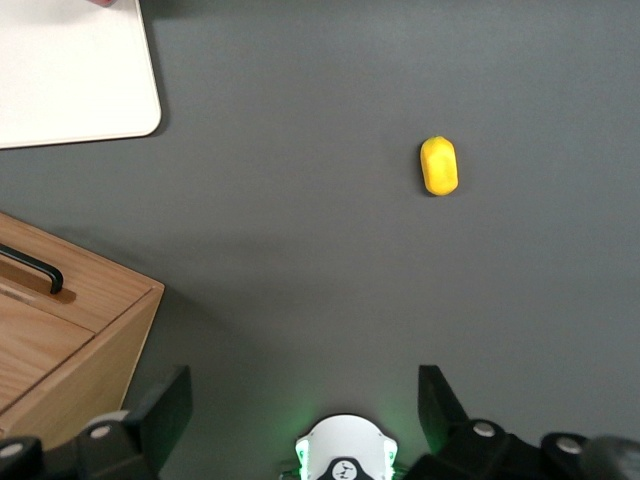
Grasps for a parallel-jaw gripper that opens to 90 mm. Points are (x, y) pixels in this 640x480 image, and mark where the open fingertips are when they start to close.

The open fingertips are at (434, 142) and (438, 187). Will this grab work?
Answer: No

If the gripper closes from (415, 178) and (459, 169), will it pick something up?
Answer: Yes

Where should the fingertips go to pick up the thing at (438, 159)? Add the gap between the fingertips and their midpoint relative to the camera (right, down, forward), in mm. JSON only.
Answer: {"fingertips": [[414, 170], [458, 160]], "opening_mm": 63, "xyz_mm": [158, -106, 544]}

